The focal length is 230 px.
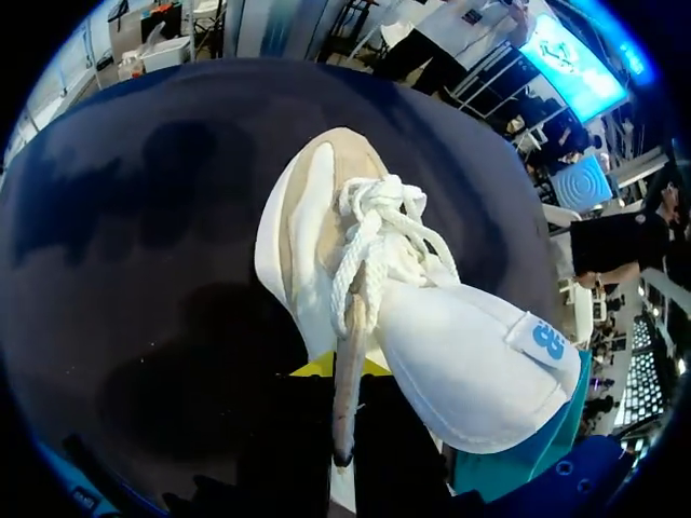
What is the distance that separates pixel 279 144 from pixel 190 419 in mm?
300

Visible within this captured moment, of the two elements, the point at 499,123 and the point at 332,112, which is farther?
the point at 499,123

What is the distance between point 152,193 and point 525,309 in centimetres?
60.9

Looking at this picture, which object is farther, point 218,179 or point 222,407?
point 218,179

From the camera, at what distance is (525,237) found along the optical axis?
40.4cm

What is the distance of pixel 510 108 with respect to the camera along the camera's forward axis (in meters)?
1.917

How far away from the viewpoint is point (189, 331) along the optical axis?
0.157 meters

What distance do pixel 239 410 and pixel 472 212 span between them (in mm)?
411

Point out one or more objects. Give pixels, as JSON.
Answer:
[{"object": "tongue", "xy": [474, 368]}]

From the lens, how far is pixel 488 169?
0.400 metres

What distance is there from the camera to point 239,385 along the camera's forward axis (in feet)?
0.531

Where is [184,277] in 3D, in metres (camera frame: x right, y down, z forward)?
(-0.140, 0.012, 0.166)

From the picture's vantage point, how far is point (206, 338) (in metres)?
0.162

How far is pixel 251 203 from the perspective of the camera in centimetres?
20.3

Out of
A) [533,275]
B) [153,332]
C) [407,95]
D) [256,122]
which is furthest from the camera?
[533,275]

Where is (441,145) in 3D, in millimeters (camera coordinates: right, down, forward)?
(175, -215, 344)

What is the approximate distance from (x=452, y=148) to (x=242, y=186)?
37.5cm

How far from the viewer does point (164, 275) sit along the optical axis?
158mm
